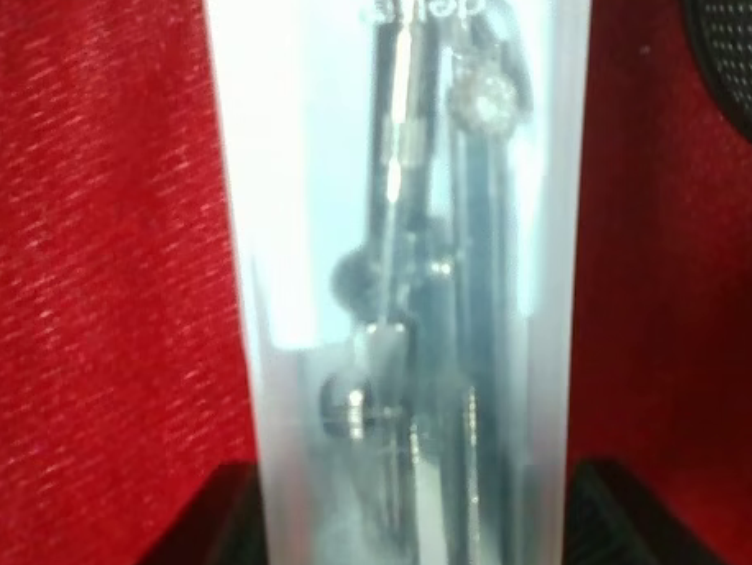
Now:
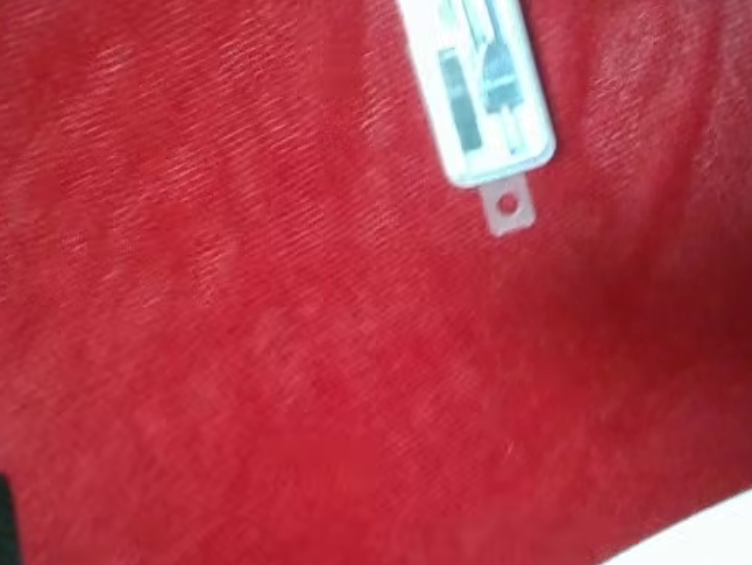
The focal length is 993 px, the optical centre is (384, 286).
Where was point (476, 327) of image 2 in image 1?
out of view
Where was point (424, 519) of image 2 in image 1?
out of view
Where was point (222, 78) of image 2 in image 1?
out of view
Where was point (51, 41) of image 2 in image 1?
out of view
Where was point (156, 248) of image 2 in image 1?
out of view
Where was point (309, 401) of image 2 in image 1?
out of view
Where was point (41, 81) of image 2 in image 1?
out of view
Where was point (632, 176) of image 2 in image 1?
hidden
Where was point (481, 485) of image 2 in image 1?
out of view
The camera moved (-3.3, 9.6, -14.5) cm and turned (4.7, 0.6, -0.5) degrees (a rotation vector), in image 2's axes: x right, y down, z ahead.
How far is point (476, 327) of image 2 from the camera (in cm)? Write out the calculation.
In image 1: out of view, so can't triangulate
Depth by eye ≈ 34.3 cm
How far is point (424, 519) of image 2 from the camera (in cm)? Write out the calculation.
In image 1: out of view, so can't triangulate
Depth by eye ≈ 35.5 cm
